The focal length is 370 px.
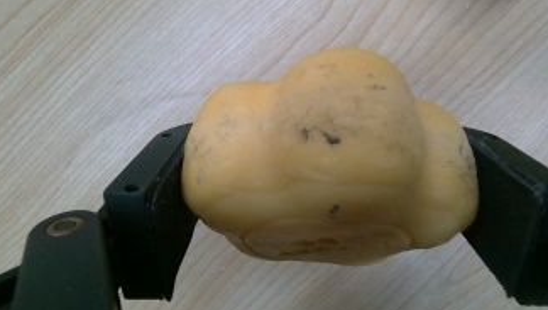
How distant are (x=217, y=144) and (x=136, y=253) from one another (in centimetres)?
2.6

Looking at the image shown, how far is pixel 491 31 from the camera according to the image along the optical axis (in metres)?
0.150

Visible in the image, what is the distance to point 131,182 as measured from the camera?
0.238 ft

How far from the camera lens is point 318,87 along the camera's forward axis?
65mm

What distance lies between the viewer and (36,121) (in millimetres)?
163

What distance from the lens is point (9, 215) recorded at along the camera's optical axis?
170 millimetres

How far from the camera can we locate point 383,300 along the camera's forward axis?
17.0cm

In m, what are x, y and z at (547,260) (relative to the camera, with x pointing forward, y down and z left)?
(0.070, 0.021, -0.054)

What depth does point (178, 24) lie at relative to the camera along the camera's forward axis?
15.5 cm

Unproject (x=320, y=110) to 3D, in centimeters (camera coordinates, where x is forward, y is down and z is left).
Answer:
(6.4, -0.8, -0.8)

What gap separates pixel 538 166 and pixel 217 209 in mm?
68

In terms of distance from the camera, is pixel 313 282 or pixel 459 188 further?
pixel 313 282

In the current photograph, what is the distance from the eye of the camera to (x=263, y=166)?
0.069 meters

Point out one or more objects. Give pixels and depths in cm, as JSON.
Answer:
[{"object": "lumpy yellow-orange soap bar", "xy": [330, 165], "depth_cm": 6.2}]

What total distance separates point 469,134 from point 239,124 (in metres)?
0.059

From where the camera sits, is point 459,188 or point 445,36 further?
point 445,36

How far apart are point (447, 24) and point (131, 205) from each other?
144 mm
